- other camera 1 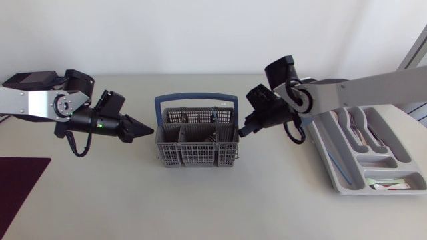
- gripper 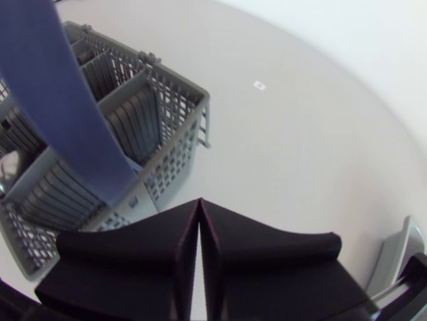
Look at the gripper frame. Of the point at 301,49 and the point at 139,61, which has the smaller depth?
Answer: The point at 139,61
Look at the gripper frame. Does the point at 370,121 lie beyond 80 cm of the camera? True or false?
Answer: False
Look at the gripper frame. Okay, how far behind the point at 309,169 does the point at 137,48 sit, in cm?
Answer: 6.1 cm
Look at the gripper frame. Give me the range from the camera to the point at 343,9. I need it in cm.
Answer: 29.2 cm
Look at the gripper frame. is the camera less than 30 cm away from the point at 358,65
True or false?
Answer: False
